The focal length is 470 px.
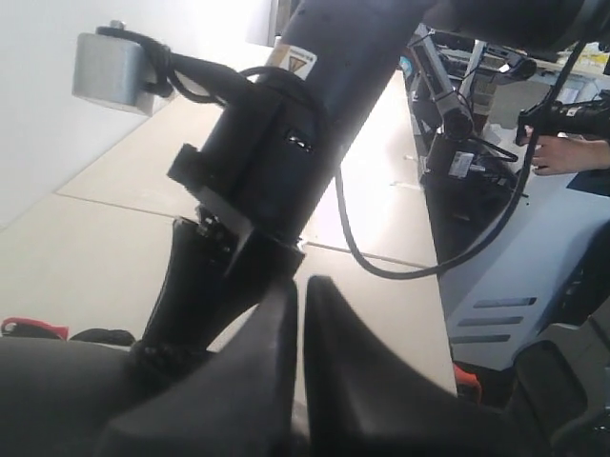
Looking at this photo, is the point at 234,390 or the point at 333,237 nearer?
the point at 234,390

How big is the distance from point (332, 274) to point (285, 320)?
0.660 metres

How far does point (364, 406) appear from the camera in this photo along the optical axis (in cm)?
6.1

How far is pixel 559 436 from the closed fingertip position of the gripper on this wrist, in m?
0.385

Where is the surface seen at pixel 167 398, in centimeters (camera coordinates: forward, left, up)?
(6.2, 1.8, -2.5)

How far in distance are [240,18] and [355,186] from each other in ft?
3.114

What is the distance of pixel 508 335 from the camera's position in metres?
1.406

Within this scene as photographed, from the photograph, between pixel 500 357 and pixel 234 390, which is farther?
pixel 500 357

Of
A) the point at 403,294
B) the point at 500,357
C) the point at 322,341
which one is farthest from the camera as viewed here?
the point at 500,357

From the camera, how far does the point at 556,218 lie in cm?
116.2

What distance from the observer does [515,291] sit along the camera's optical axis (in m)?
1.312

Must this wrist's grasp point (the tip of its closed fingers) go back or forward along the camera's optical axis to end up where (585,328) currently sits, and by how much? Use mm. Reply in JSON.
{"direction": "forward", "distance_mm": 294}

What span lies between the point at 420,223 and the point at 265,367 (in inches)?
33.99

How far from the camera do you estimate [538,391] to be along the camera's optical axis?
440 millimetres

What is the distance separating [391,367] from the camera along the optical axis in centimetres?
7.5

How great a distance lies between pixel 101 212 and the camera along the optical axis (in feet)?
2.613

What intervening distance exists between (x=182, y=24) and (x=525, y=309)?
1.204m

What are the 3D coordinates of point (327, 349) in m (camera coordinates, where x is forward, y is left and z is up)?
(0.081, -0.004, -0.024)

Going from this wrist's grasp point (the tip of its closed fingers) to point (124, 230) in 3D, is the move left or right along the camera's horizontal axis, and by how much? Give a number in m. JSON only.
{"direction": "left", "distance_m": 0.291}

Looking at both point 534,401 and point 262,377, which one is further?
point 534,401

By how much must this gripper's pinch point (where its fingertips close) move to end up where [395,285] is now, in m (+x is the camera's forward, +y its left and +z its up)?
(0.620, -0.144, -0.089)

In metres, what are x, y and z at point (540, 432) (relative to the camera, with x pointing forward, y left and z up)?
(0.425, -0.213, -0.201)

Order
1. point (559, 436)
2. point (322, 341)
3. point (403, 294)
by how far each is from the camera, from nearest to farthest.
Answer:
point (322, 341) < point (559, 436) < point (403, 294)

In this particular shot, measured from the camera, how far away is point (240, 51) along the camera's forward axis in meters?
1.667

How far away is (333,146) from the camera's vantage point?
10.40 inches

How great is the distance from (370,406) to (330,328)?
0.090ft

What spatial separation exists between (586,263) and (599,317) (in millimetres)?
937
